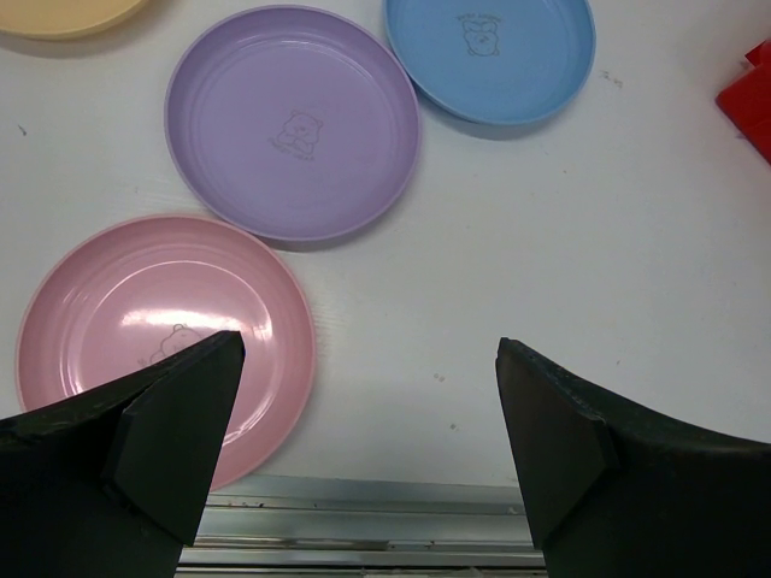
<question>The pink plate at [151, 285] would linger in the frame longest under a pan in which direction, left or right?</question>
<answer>left</answer>
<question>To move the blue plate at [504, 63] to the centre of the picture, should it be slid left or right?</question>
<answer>left</answer>
